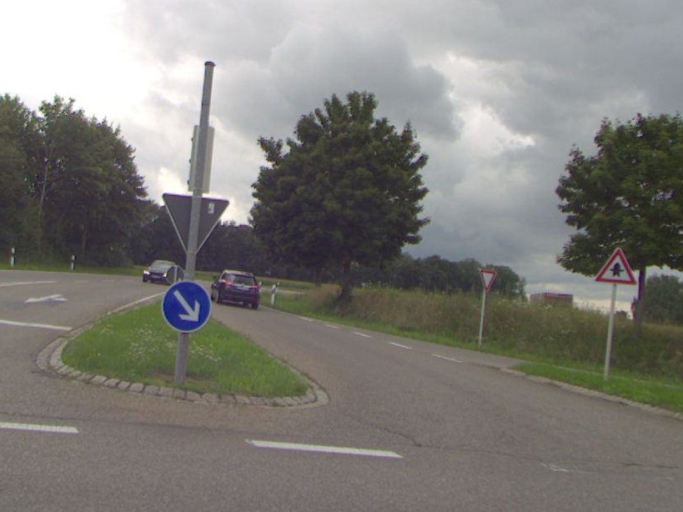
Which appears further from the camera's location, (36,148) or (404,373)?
(36,148)

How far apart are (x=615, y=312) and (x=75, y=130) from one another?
130ft

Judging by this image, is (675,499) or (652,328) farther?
(652,328)

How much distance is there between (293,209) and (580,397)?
86.2 feet

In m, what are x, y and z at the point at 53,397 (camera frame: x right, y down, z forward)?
(-2.88, 1.36, 7.88)

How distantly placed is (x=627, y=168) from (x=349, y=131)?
1644cm

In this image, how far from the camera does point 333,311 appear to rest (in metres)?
42.1

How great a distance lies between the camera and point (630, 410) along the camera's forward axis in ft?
48.5

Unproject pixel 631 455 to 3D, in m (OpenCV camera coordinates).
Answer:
(3.14, 2.13, 9.73)

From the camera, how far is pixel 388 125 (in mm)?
44482

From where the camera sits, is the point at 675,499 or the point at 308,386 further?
the point at 308,386

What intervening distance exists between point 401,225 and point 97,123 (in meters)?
33.3

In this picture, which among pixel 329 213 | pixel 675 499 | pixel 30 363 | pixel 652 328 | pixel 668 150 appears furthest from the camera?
pixel 329 213

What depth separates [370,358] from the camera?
18012 mm

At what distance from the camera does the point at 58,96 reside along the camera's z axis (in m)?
58.2

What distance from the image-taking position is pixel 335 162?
4084 centimetres

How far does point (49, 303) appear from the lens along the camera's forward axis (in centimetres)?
2104

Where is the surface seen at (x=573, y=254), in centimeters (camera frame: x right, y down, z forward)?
(859, -3, 3334)

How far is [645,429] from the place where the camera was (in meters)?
12.4

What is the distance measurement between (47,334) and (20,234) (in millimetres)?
40796

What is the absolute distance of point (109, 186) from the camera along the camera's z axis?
61067 mm

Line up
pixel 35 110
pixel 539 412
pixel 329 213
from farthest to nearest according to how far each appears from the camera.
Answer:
pixel 35 110 > pixel 329 213 > pixel 539 412

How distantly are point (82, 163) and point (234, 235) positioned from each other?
5126 centimetres
